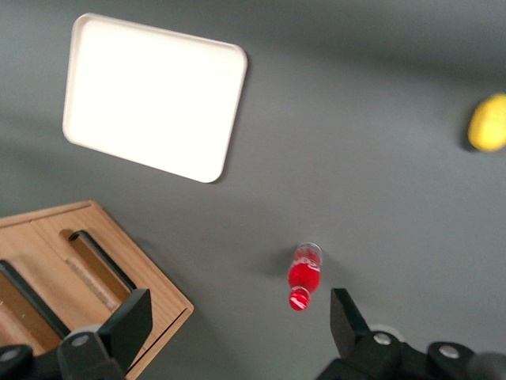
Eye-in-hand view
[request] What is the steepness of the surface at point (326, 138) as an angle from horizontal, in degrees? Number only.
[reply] 0
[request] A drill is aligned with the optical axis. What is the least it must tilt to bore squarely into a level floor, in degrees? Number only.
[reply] 16
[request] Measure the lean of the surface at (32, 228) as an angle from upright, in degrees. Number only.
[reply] 1
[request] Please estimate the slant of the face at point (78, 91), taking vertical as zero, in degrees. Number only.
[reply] 89
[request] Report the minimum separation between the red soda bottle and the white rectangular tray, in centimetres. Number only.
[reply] 21
